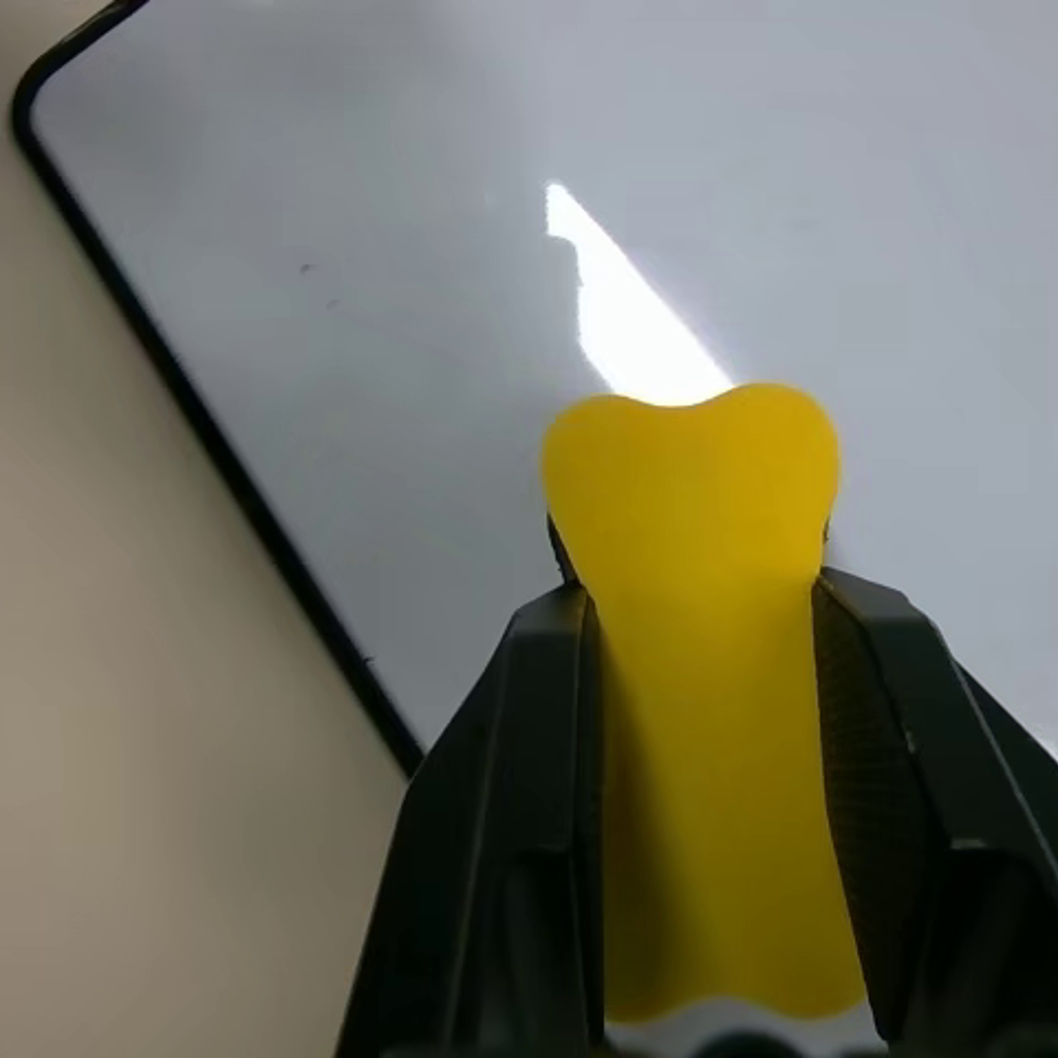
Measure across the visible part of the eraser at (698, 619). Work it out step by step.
Actual span ≈ 6.2 cm
Edge pixels: (688, 406), (716, 996)
Apparent span = √((716 - 688)² + (996 - 406)²) = 591 px
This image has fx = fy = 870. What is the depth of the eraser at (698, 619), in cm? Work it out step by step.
Distance = focal length × actual span / apparent span = 870 × 6.2 / 591 = 9.1 cm
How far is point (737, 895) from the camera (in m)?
0.09
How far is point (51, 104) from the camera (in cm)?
16.3
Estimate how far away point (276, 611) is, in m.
0.14
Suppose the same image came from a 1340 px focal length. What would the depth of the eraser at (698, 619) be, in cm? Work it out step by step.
Distance = focal length × actual span / apparent span = 1340 × 6.2 / 591 = 14.1 cm
